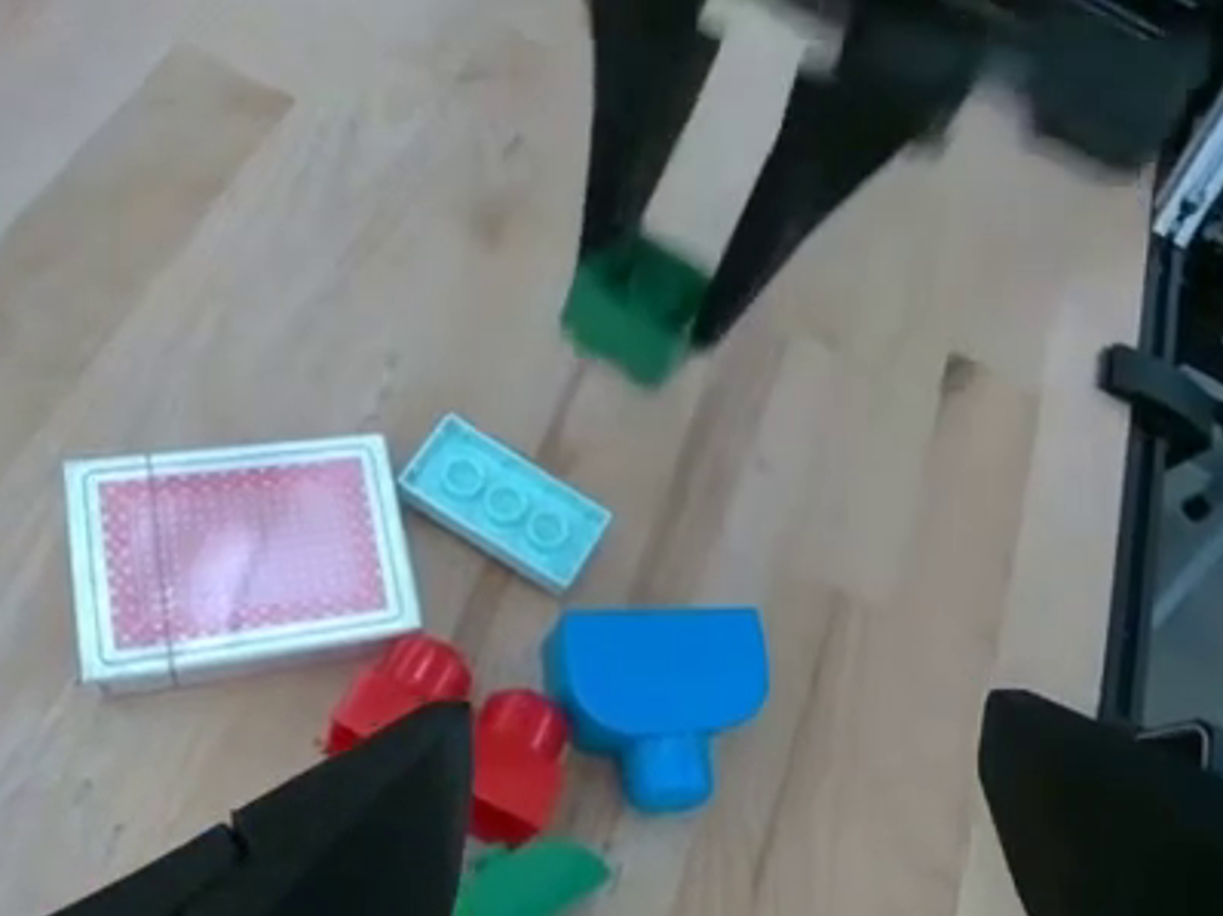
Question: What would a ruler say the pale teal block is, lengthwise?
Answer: 6.5 centimetres.

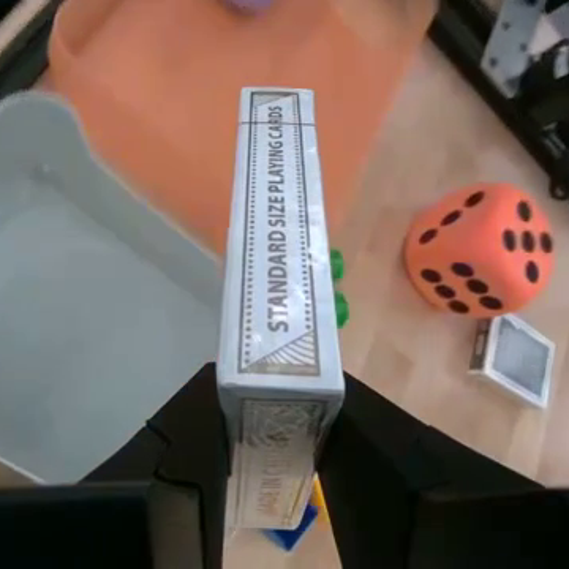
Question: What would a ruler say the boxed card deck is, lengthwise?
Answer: 10.2 centimetres.

